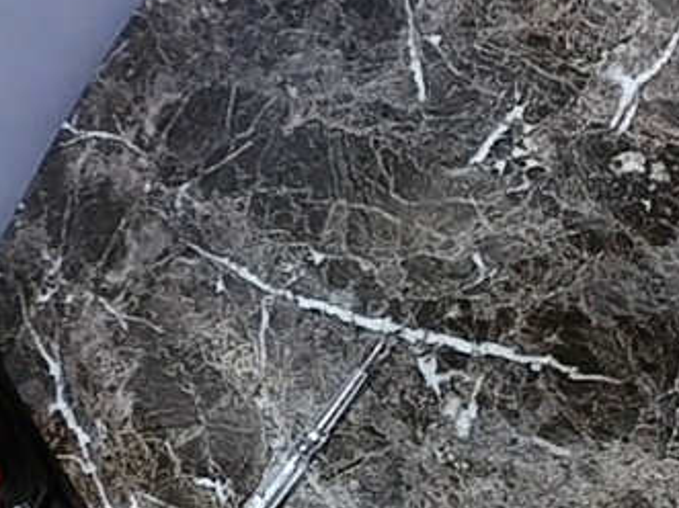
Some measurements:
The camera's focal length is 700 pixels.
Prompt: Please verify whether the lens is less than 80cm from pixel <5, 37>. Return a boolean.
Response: True

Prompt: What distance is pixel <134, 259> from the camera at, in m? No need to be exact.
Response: 0.47m or so.

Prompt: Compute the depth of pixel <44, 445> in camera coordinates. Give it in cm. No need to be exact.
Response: Around 47cm.

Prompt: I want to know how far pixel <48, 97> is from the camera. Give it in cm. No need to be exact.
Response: It's roughly 63cm from the lens.

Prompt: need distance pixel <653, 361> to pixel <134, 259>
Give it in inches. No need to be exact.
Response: Best guess: 14in.

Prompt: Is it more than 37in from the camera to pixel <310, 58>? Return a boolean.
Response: False

